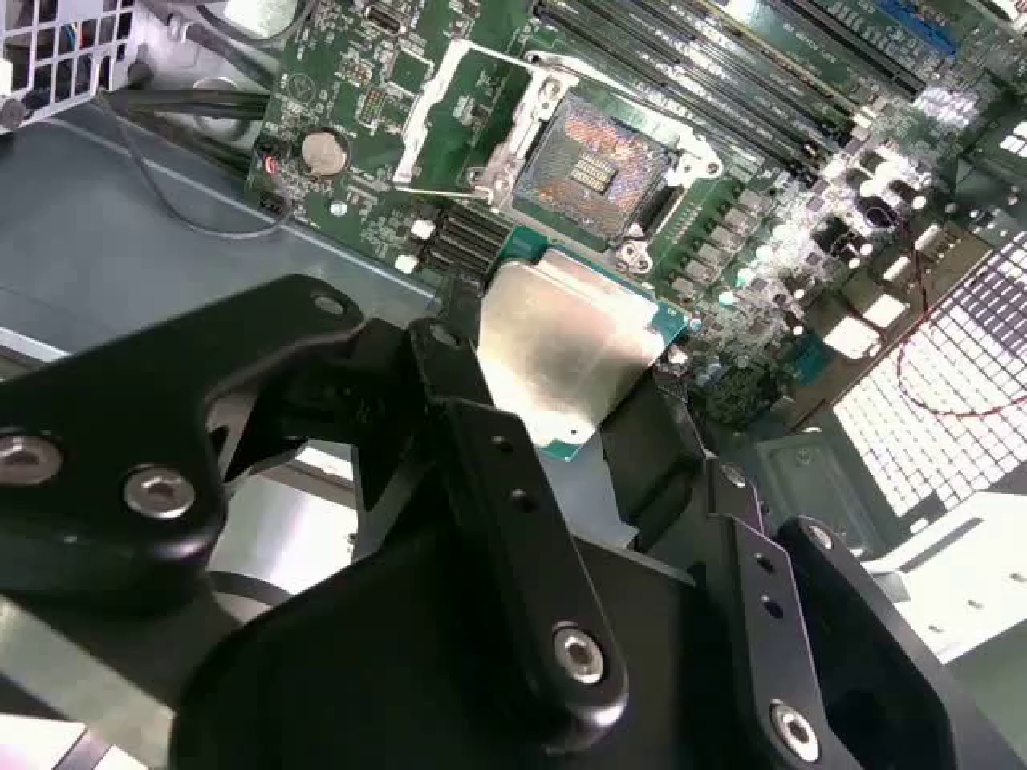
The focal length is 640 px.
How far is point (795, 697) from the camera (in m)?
0.074
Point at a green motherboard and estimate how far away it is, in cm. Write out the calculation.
Location: (732, 156)
Edges: (296, 212), (953, 212)
Span in pixels = 953 - 296 = 657 px
Real span: about 31.0 cm
Depth = focal length * real span / span in pixels = 640 * 31.0 / 657 = 30.2 cm
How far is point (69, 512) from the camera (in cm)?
5.7
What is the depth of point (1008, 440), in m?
0.239
